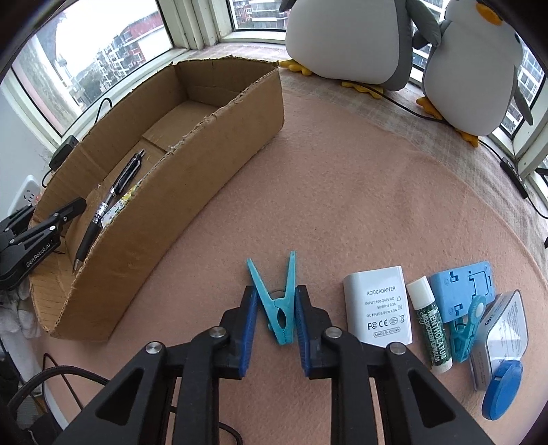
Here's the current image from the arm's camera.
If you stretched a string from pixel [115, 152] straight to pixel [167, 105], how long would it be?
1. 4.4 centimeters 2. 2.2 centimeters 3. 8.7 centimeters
3

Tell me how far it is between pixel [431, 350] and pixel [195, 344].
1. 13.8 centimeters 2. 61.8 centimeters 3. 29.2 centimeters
1

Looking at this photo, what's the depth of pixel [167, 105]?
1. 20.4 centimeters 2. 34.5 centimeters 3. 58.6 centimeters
1

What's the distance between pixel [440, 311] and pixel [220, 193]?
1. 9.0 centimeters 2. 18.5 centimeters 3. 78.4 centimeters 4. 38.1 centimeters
2

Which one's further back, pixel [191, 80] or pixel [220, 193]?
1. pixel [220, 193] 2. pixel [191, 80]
2

